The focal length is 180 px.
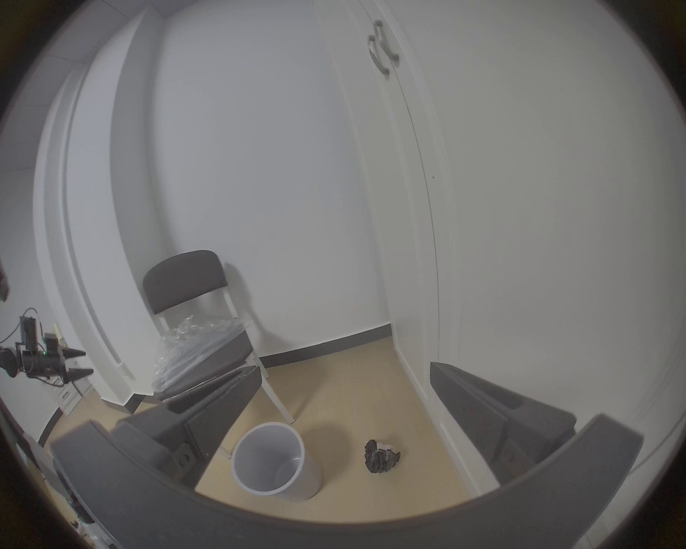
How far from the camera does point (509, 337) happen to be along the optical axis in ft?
0.57

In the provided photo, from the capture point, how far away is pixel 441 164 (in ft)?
0.71

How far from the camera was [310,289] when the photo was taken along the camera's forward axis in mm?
938

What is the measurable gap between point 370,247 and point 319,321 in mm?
478

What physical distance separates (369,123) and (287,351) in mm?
1126

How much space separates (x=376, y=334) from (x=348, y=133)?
1.07 metres

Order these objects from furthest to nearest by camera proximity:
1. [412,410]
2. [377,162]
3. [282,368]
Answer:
[282,368]
[412,410]
[377,162]

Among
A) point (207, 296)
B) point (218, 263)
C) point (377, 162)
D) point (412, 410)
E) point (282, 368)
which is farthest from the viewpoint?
point (282, 368)

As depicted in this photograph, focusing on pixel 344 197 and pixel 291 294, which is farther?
pixel 291 294

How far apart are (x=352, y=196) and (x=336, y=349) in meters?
0.85

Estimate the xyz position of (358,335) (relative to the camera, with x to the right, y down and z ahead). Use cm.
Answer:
(8.7, 35.0, 105.2)

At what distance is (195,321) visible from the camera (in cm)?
58.7

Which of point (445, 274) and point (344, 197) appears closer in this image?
point (445, 274)

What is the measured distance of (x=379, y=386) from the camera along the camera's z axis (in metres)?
0.77

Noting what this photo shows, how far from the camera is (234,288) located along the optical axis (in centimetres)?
88.2

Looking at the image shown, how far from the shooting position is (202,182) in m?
0.70

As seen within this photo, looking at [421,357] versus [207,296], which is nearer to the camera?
[421,357]

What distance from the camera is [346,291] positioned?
96.4cm

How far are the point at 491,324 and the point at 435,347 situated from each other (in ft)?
0.71

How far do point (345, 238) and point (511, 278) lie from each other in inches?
30.23

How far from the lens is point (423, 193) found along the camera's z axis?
0.941ft

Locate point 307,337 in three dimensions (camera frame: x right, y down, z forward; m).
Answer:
(-0.208, 0.352, 1.016)

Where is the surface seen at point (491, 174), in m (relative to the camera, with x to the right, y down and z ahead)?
(0.155, -0.105, 0.147)
